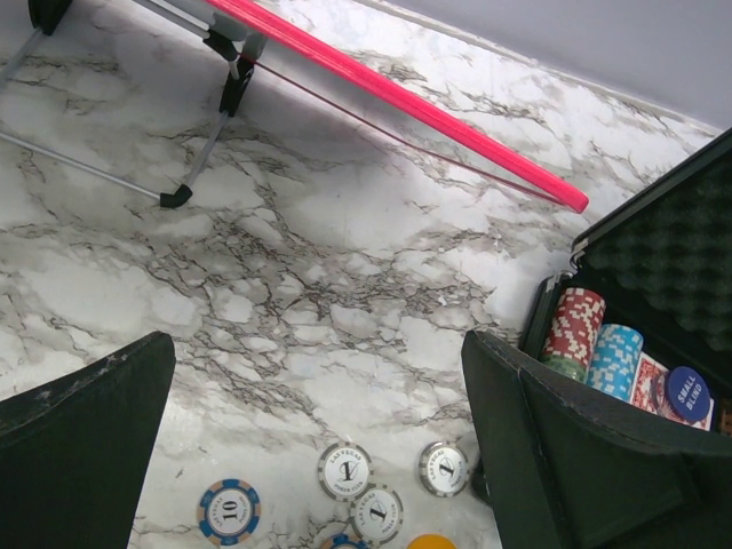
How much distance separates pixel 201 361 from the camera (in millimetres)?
340

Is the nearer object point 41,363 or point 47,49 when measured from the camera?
point 41,363

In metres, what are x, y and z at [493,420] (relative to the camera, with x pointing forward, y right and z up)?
(0.123, 0.031, -0.036)

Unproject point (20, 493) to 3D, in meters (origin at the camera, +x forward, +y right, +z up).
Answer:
(0.073, -0.054, -0.034)

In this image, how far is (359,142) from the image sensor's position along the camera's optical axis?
1.477 ft

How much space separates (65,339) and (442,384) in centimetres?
27.6

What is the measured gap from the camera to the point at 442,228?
452mm

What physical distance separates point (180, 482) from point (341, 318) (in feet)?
0.528

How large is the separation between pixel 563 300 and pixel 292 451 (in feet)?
0.842

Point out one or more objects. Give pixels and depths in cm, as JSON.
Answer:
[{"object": "bare marble table", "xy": [26, 229], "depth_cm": 32.8}, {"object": "pink strip", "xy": [405, 98], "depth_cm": 15.1}]

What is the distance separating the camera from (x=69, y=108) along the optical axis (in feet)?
1.200

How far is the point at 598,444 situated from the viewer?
0.245 ft

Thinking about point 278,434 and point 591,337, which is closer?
point 278,434

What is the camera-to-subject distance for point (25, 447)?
75 millimetres

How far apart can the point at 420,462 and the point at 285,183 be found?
0.802ft

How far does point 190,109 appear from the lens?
40.1 centimetres

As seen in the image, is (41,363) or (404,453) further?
(404,453)

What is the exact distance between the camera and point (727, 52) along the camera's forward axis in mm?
565
